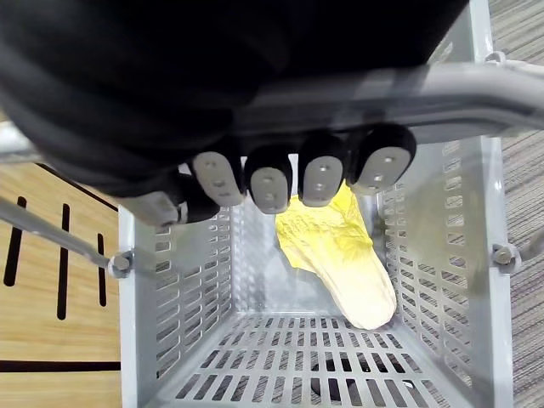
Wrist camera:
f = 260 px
### distance from the spot at pixel (149, 198) to the spot at pixel (246, 119)?
1. 4.0 cm
2. 1.9 cm
1

### The spot at pixel (149, 198) is how far from the camera?
1. 12.9 cm
2. 8.2 cm
2

### I want to know how far the grey slatted basket at pixel (183, 314) is from the handle at pixel (484, 82).
1. 24.9 cm
2. 38.6 cm
1

